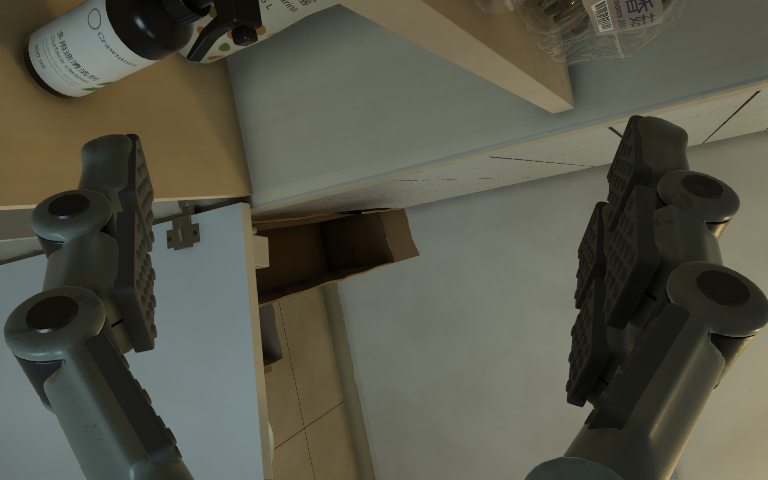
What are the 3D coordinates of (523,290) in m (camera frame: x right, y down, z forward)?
(0.518, 0.188, 2.042)

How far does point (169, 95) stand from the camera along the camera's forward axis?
1.889 feet

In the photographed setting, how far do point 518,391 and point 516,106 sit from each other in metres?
1.77

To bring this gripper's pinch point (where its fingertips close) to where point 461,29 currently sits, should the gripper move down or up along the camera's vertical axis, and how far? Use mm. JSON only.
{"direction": "up", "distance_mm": 69}

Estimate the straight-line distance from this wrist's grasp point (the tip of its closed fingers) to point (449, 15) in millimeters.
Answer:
99

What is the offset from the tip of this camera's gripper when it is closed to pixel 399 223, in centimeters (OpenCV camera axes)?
(4.3, -2.7, 132.0)

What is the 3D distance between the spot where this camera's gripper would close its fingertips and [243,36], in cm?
27.7

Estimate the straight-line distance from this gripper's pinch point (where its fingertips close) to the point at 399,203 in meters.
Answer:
1.61

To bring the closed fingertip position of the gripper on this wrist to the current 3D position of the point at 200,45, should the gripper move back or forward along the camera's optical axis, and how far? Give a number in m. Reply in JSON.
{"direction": "forward", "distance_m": 0.249}

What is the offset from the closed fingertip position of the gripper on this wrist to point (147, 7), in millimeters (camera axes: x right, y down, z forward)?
(-165, -147, 242)

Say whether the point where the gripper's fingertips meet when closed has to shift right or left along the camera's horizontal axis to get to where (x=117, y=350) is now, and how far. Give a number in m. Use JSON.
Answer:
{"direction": "left", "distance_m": 0.043}

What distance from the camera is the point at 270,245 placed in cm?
135.8

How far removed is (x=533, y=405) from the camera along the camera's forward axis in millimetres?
2071

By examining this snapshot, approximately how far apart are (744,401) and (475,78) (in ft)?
5.76

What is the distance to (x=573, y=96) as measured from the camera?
0.49 m

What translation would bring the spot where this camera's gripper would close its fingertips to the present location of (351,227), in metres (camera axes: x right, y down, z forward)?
(-0.087, -0.018, 1.361)

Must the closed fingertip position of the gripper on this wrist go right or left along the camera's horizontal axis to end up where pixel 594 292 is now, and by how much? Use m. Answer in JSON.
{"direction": "right", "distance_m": 0.049}

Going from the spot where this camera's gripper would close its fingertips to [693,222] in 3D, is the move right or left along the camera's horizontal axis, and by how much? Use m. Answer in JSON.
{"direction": "right", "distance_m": 0.059}

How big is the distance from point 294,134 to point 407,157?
0.15m

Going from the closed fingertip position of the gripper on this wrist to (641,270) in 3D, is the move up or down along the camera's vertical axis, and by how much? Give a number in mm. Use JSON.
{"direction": "down", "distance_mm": 22}
